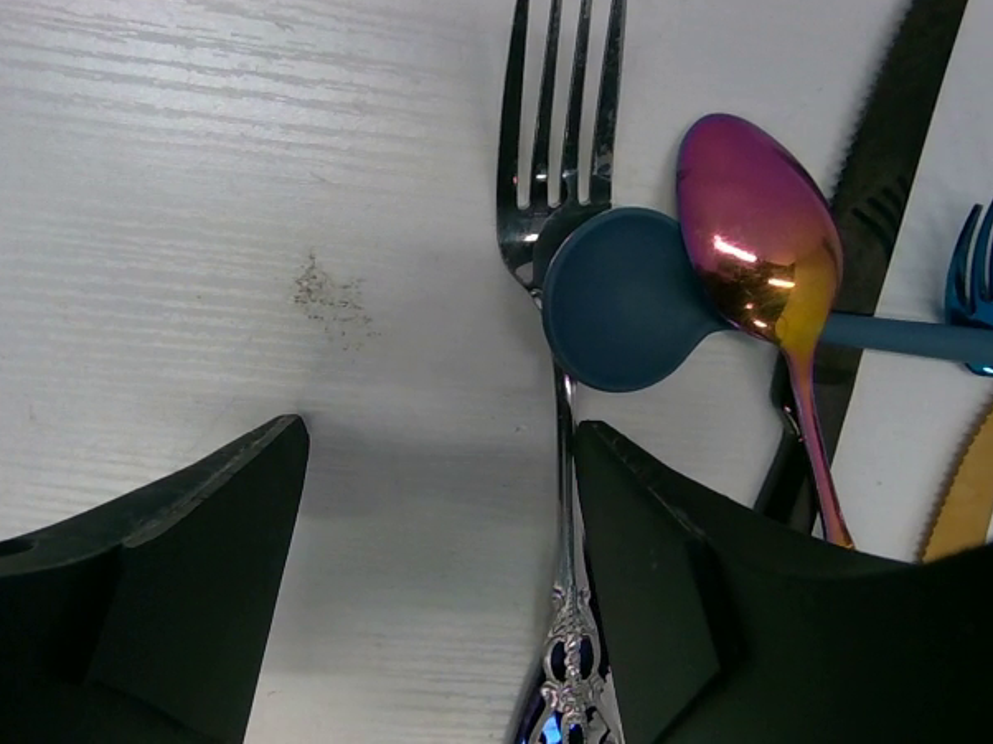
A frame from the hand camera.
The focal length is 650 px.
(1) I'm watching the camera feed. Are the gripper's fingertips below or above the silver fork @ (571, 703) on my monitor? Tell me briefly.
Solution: The gripper's fingertips appear above the silver fork @ (571, 703) in the picture.
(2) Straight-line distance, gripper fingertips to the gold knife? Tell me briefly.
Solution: 14.3 centimeters.
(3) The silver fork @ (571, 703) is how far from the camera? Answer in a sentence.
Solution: The silver fork @ (571, 703) sits about 17.2 centimeters away.
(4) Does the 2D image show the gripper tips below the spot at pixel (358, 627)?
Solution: No.
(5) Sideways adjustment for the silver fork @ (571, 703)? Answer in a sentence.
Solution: It comes to 3.5 centimeters right.
